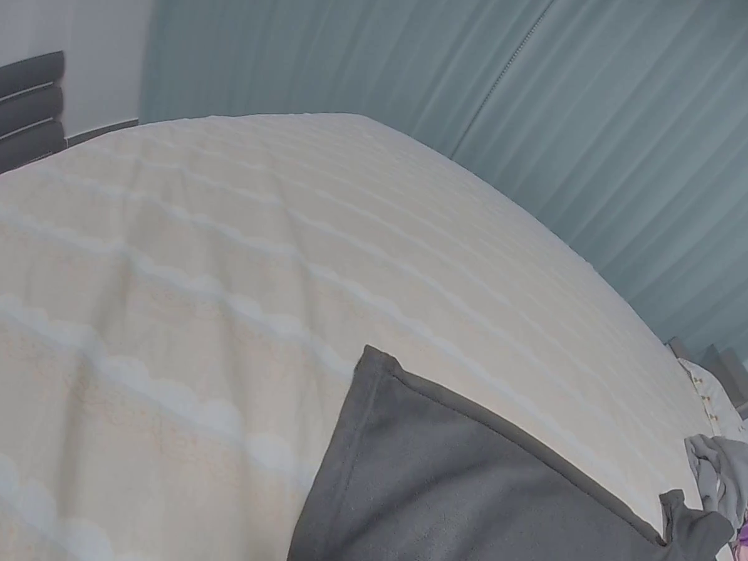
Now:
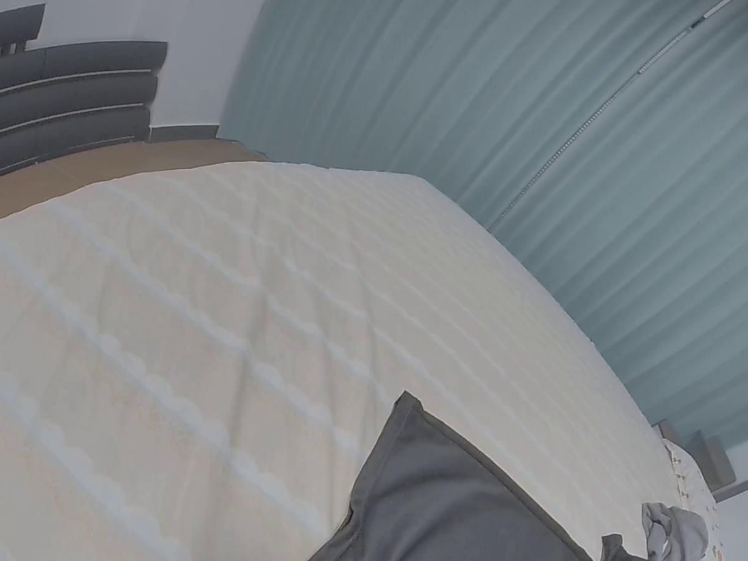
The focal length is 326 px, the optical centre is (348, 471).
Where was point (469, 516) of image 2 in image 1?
[503, 529]
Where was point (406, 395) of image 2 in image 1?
[370, 352]
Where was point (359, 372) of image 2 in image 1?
[286, 331]
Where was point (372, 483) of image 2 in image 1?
[327, 523]
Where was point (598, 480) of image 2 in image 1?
[640, 421]
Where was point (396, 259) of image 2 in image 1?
[336, 185]
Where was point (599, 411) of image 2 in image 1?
[618, 336]
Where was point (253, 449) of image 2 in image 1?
[102, 513]
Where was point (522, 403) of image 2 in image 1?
[538, 338]
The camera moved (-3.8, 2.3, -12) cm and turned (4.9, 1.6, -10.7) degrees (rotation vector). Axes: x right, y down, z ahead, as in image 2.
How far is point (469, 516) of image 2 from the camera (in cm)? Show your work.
In image 1: (503, 529)
Lens distortion: too large to triangulate
Depth by eye ≈ 30.0 cm
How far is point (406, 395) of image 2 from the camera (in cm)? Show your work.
In image 1: (370, 352)
Lens distortion: small
With the camera's turn undone = (370, 352) rotated by (-4.9, -1.6, 10.7) degrees = (379, 388)
Shift in x = 379 - 406 = -27 px
Pixels from centre = 379 - 348 = 31 px
Depth = (focal length · move right - pixels from centre · move ahead) / shift = (326 · (-3.8) - 31 · (-12)) / (-27) = (-1238.8 - (-372)) / (-27) = -866.8 / (-27) = 32.1 cm
